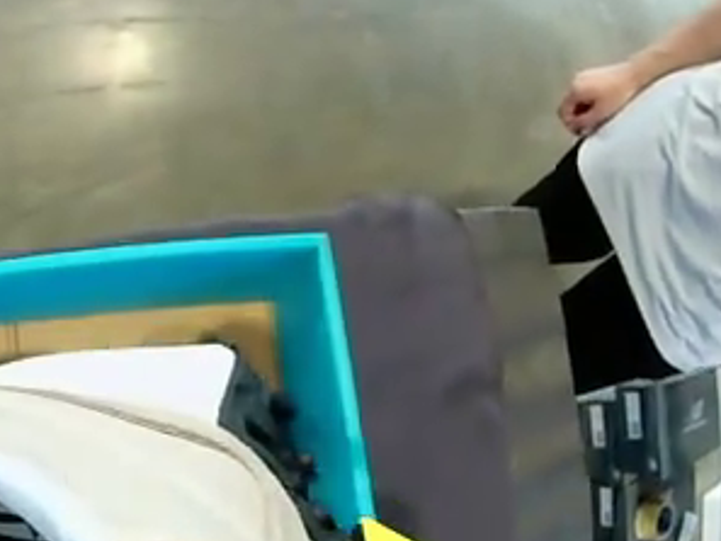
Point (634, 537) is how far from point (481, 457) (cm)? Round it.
93 cm
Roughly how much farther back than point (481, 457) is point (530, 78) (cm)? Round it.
134 cm
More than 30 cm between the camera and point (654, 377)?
yes
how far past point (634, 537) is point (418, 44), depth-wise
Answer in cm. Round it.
61 cm
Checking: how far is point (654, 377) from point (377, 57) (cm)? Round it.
127 cm
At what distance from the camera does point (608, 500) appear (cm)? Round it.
106 cm
